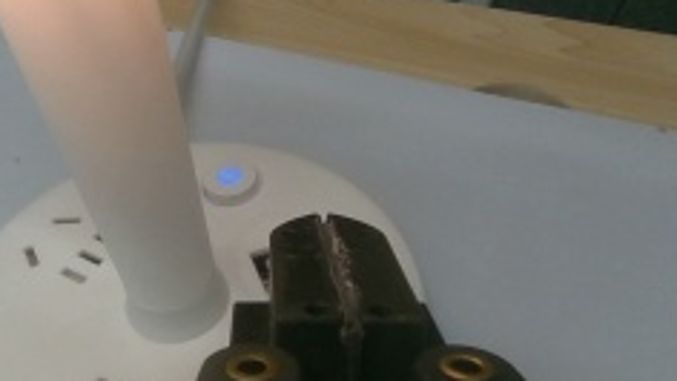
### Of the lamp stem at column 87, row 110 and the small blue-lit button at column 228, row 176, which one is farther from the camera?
The small blue-lit button, it's more distant.

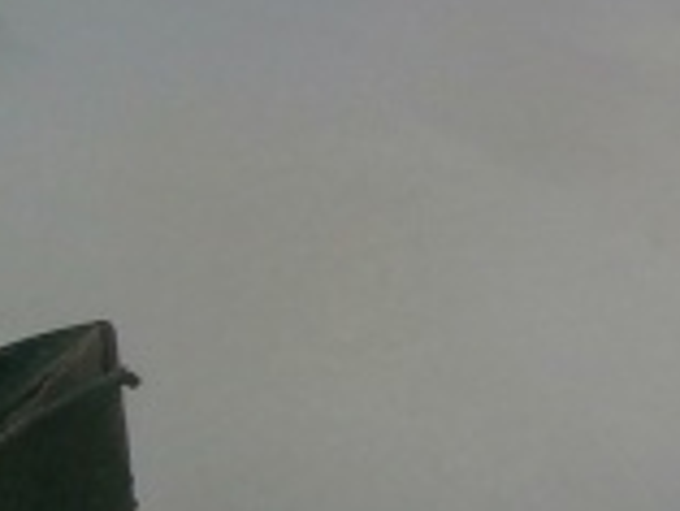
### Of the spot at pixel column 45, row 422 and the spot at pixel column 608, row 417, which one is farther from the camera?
The spot at pixel column 608, row 417, it's more distant.

